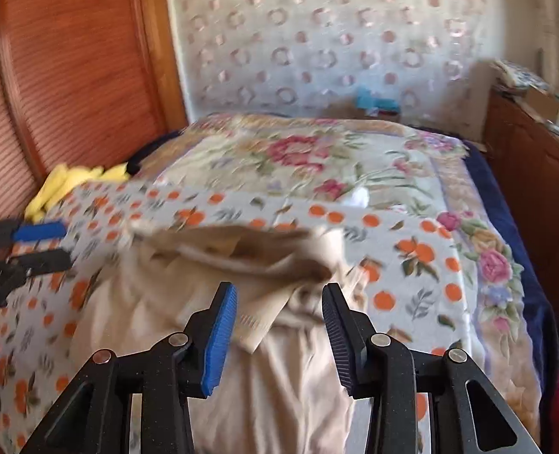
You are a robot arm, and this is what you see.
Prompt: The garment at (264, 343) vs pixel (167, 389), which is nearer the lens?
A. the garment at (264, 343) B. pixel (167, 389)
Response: B

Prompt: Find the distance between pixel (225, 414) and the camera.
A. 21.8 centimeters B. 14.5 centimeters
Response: B

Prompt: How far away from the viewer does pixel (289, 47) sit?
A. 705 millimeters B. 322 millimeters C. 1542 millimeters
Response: C

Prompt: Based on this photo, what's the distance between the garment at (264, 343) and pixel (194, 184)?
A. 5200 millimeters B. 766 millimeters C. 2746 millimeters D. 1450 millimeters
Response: B

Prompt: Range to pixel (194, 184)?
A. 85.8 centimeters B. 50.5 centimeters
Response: A

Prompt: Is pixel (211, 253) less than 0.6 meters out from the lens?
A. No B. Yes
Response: B

